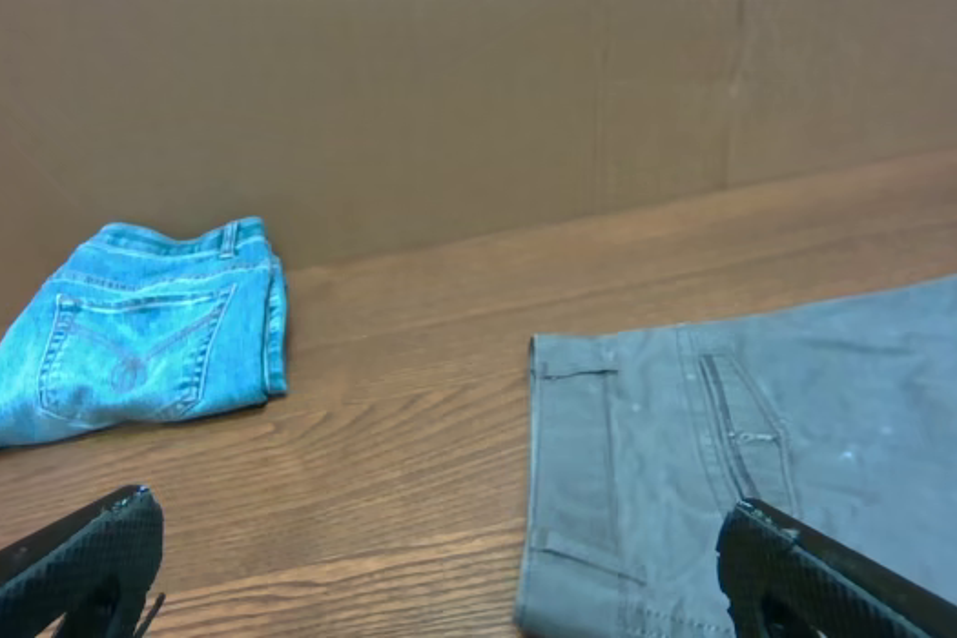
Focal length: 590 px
To line the gripper up with the light-blue cloth at (x=144, y=338), it needs to move 23.1 cm left.
Counting only the direction the gripper points, the grey shorts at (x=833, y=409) are ahead of the jaw tips by 20.8 cm.
To be level with the light-blue cloth at (x=144, y=338), the gripper must still advance 32.5 cm.
The lateral offset of the grey shorts from the gripper fingertips is 22.3 cm right.
